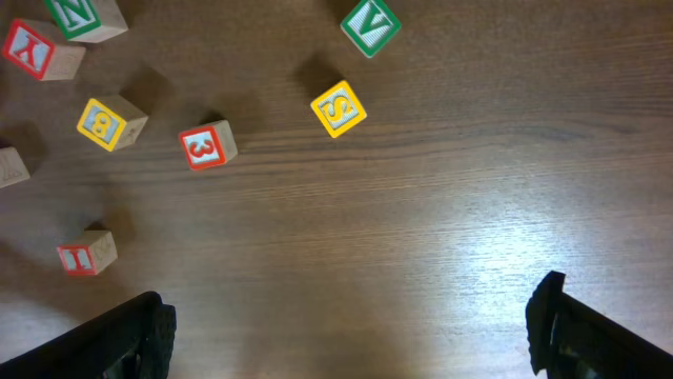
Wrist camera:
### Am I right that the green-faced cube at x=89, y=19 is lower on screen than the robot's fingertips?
no

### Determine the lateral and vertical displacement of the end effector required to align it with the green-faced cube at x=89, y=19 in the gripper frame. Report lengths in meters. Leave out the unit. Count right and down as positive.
-0.168, -0.081

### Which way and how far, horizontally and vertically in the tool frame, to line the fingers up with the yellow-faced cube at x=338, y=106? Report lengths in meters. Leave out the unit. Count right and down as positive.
0.002, -0.023

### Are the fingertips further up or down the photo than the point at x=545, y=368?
up

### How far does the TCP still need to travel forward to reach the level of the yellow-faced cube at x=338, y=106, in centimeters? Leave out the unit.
17.5

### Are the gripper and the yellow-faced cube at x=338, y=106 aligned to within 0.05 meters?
yes

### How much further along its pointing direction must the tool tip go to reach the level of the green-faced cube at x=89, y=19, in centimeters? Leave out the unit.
18.5

